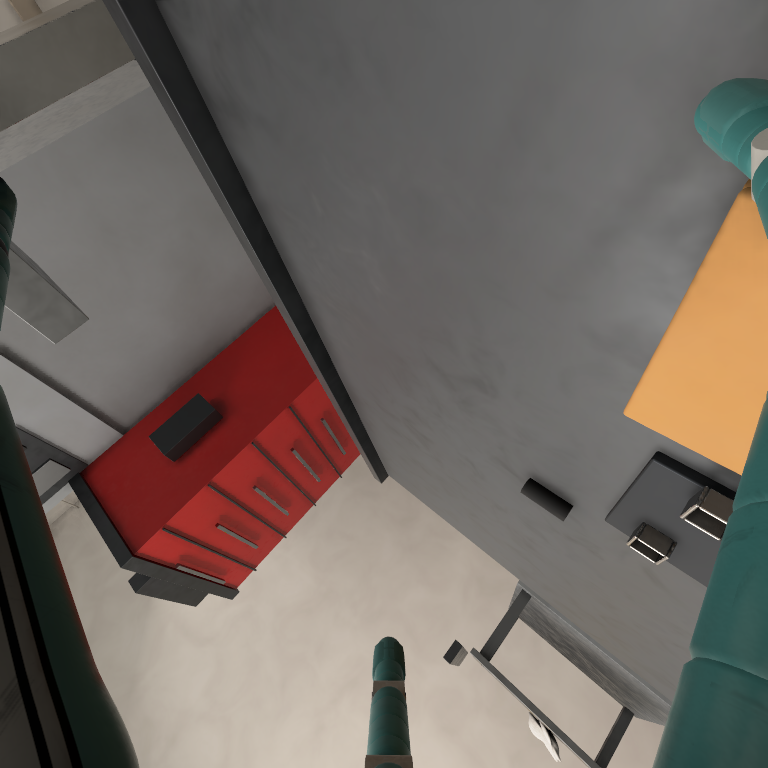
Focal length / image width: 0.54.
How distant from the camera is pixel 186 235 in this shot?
1970 millimetres

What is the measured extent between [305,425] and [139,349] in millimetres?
879

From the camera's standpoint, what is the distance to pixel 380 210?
0.35m

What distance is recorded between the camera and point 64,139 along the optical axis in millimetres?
1497

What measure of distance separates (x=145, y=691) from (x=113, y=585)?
0.96 m

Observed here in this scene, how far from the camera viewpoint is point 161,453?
2077mm

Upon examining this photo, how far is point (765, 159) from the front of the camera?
89 mm

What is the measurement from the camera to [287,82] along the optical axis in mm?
315

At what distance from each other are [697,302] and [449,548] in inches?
141.86

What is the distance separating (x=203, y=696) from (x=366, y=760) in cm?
402.8

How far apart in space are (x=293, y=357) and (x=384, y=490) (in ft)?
6.44

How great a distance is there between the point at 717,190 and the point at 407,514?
12.079ft

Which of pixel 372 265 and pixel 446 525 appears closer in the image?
pixel 372 265

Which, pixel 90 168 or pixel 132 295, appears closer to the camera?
pixel 90 168

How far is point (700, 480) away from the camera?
306 mm

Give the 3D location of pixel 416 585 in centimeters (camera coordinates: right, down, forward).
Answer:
(25.3, 156.9, 334.2)

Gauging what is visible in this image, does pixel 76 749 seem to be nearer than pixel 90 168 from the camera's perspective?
Yes

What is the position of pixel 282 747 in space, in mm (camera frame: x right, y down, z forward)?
(-696, 2493, 2945)

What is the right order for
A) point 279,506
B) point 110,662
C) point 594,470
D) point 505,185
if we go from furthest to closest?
1. point 110,662
2. point 279,506
3. point 594,470
4. point 505,185

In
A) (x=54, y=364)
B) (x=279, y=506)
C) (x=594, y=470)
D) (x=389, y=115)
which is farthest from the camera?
(x=279, y=506)

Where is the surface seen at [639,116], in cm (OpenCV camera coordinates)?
(10.6, -11.1, 17.9)

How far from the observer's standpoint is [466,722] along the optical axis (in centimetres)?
282.9

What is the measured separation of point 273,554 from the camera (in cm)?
369.4
